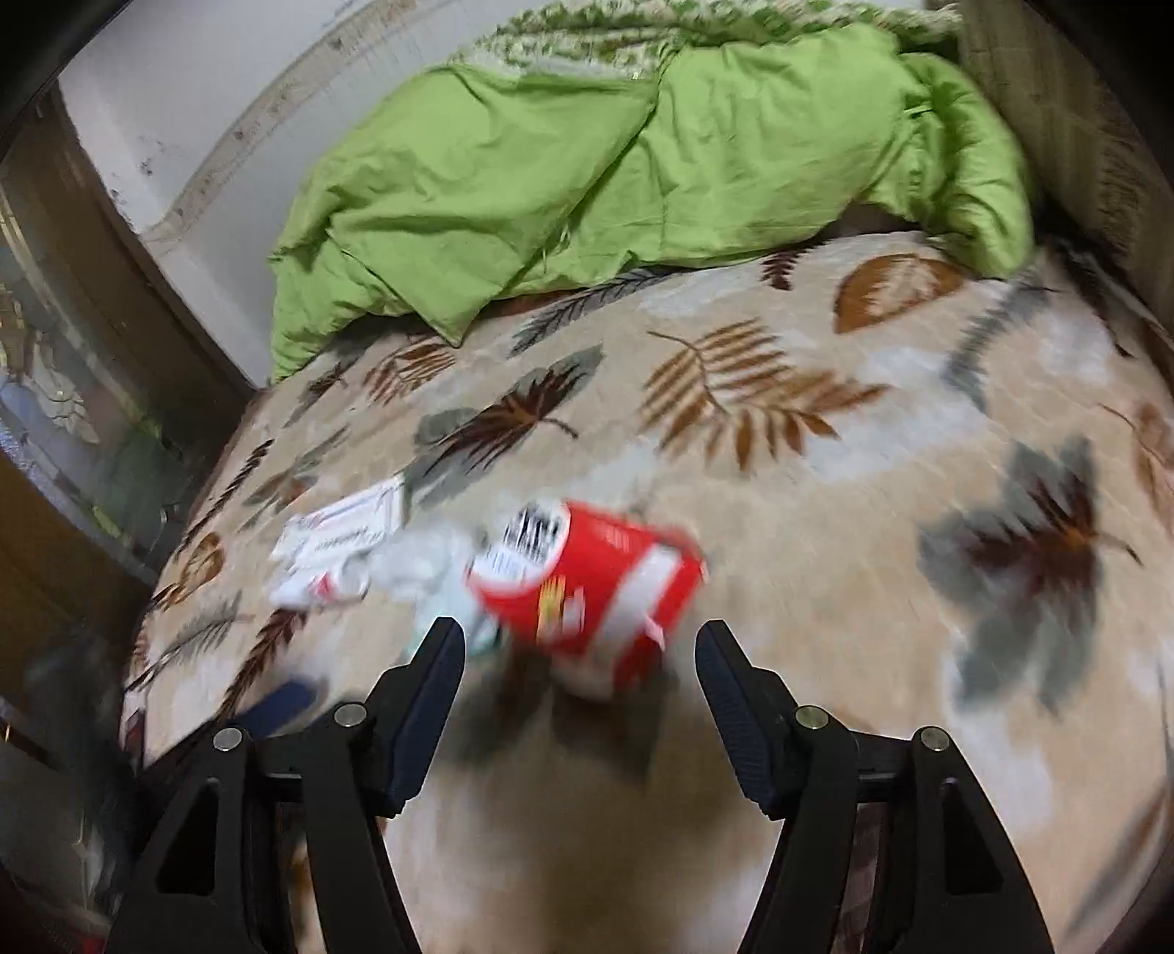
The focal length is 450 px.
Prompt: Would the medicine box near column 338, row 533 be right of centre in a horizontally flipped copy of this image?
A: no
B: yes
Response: B: yes

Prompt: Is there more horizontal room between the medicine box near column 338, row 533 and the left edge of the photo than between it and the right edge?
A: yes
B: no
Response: B: no

